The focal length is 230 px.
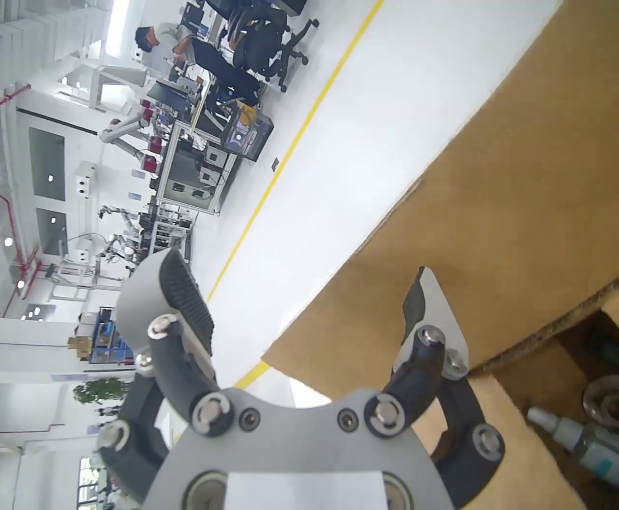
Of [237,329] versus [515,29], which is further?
[237,329]

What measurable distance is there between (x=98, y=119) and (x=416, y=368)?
6782 mm

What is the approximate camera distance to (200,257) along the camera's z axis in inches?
152.72

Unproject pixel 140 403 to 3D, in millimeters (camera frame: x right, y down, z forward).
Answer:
(-53, 48, 73)

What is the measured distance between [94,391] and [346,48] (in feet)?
23.77

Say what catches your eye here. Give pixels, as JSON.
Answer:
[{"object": "white-capped tube", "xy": [571, 435]}]

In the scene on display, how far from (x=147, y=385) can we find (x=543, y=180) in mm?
184

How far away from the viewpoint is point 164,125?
282.1 centimetres

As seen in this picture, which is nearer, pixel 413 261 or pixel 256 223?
pixel 413 261

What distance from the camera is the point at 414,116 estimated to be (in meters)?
1.10

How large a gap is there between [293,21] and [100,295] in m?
6.07

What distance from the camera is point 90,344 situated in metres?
4.55

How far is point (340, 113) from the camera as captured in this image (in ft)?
5.15

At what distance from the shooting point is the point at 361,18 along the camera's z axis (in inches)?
61.31

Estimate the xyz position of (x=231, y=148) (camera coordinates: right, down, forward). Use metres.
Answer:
(-0.769, -1.196, 2.515)

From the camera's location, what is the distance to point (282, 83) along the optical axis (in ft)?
7.54

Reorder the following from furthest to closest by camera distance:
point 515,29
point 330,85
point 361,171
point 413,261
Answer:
point 330,85 > point 361,171 > point 515,29 > point 413,261

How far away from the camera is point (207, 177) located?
3.07 metres
